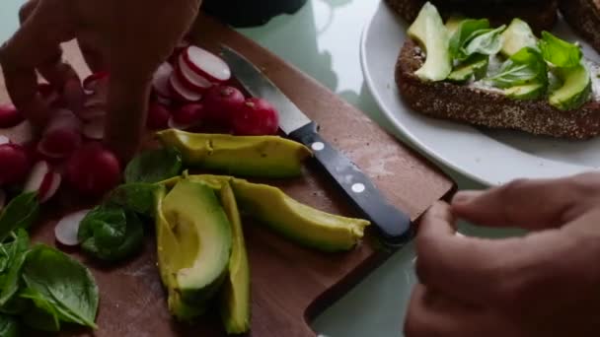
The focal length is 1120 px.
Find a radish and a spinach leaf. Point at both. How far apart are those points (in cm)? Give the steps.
Radish: at (93, 169), depth ≈ 70.0 cm
Spinach leaf: at (60, 286), depth ≈ 65.4 cm
Gap across the image ≈ 6.9 cm
Depth gap = 70.0 - 65.4 = 4.6 cm
Total distance = √(gap across the image² + depth gap²) = √(6.9² + 4.6²) = 8.3 cm
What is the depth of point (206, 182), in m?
0.677
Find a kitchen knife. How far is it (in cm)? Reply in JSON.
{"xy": [324, 153], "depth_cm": 72.6}
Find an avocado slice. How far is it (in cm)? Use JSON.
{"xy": [240, 153], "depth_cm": 71.4}
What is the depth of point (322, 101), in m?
0.774
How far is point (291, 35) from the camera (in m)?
0.878
